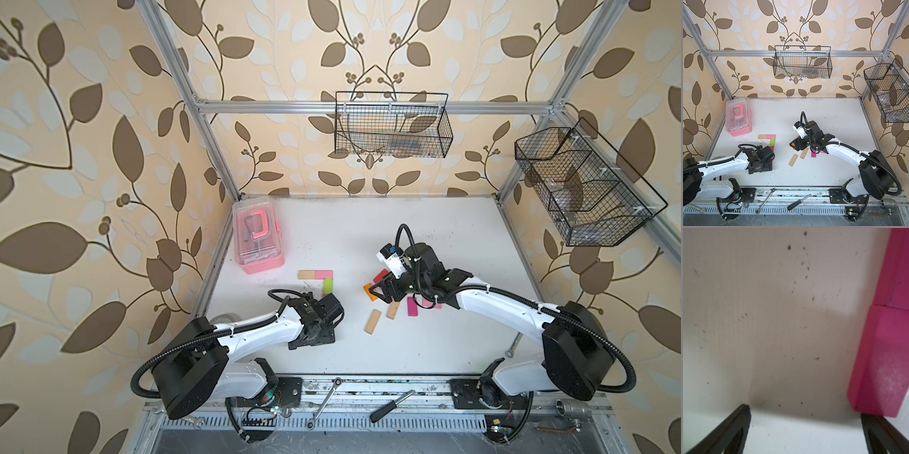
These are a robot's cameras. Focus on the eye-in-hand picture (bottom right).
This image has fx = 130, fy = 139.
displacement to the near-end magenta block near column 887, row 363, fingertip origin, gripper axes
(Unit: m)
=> 0.047 to the right, 0.043 up, 0.002 back
